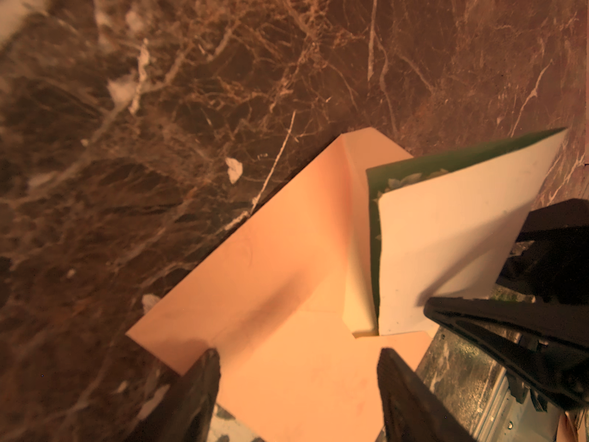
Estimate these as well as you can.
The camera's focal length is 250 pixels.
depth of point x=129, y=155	7.7 cm
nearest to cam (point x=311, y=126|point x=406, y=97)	point x=311, y=126
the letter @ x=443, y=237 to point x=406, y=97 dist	7.9 cm
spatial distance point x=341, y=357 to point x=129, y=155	13.1 cm
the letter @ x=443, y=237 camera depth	11.4 cm
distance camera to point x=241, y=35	9.0 cm
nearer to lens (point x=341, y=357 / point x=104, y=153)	point x=104, y=153
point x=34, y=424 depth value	7.2 cm
